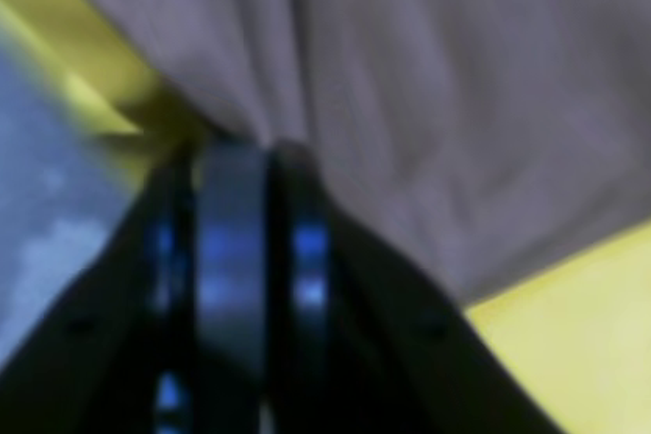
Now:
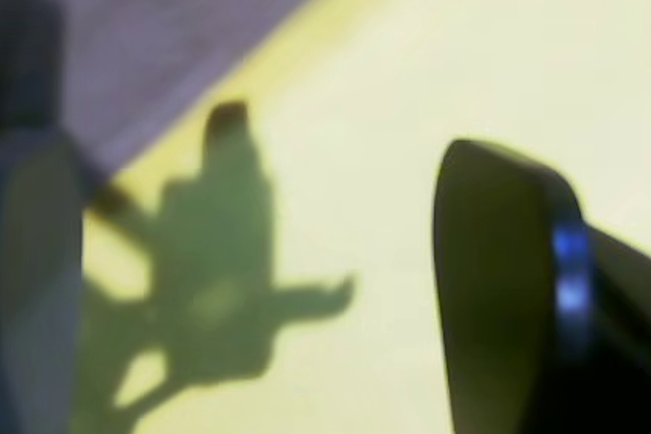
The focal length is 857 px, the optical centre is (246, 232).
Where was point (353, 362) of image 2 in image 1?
out of view
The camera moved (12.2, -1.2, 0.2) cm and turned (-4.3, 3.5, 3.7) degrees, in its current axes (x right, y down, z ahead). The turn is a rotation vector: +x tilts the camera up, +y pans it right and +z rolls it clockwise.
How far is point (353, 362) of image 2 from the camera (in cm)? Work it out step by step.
Same point in image 1: out of view, so can't triangulate
Depth by eye ≈ 28.3 cm
